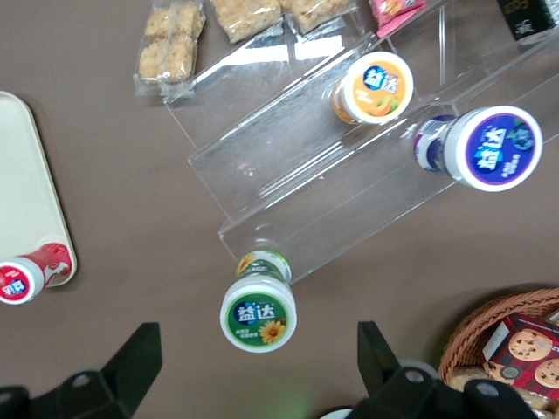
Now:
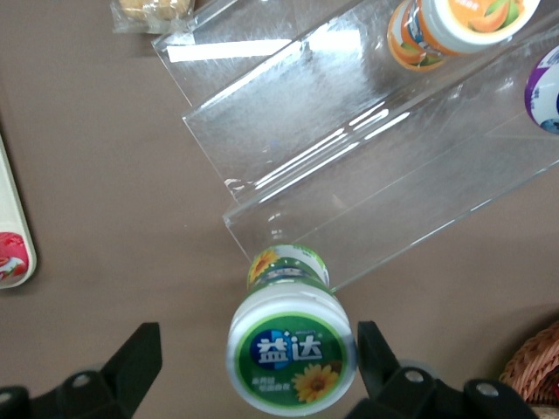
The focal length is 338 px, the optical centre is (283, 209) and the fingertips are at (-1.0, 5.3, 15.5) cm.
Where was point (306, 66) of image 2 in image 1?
[275, 121]
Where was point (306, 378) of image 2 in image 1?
[266, 329]
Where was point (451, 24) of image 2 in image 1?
[356, 111]
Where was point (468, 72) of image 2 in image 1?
[378, 133]
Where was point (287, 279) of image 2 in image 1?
[256, 273]
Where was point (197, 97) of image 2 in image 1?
[198, 140]
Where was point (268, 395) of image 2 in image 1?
[246, 340]
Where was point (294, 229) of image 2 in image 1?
[272, 237]
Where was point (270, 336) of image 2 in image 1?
[245, 305]
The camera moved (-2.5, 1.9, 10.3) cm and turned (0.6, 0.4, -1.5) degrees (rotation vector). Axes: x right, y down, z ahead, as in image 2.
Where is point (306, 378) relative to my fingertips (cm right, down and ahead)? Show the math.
Same point in image 1: (266, 329)
Lens distortion: small
With the camera's turn undone = (266, 329) rotated by (-0.6, -0.4, 1.5) degrees = (260, 333)
Disparity in x = 260 - 306 = -46 px
Pixels from centre = 260 - 283 = -23 px
Depth = (focal length * move right - pixels from centre * move ahead) / disparity = (338 * (-2.5) - (-23) * 10.3) / (-46) = (-845 - (-236.9)) / (-46) = -608.1 / (-46) = 13.2 cm
Right of the camera = (x - centre x) * depth / focal length = (306 - 283) * 13.2 / 338 = 0.9 cm
Down from the camera = (y - centre y) * depth / focal length = (378 - 209) * 13.2 / 338 = 6.6 cm
From the fingertips = (right, down, depth) - fingertips = (0.9, 6.6, 13.2) - (-1.0, 5.3, 15.5) = (1.9, 1.3, -2.3) cm
Is that point where the fingertips would close? maybe
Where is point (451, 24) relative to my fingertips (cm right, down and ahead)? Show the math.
Same point in image 1: (356, 111)
Lens distortion: small
With the camera's turn undone = (356, 111) rotated by (-0.6, -0.4, 1.5) degrees = (356, 117)
Disparity in x = 356 - 451 = -95 px
Pixels from centre = 356 - 283 = 73 px
Depth = (focal length * move right - pixels from centre * move ahead) / disparity = (338 * (-2.5) - 73 * 10.3) / (-95) = (-845 - 751.9) / (-95) = -1596.9 / (-95) = 16.8 cm
Right of the camera ~ 8.5 cm
Down from the camera ~ -9.3 cm
From the fingertips = (right, down, depth) - fingertips = (8.5, -9.3, 16.8) - (-1.0, 5.3, 15.5) = (9.5, -14.6, 1.3) cm
Is that point where the fingertips would close? no
